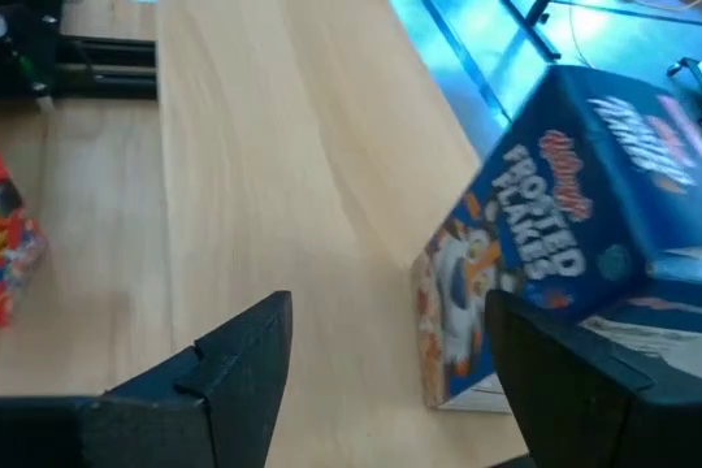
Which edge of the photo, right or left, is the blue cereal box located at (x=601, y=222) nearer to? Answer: Right.
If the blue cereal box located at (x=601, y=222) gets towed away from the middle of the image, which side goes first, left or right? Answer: Right.
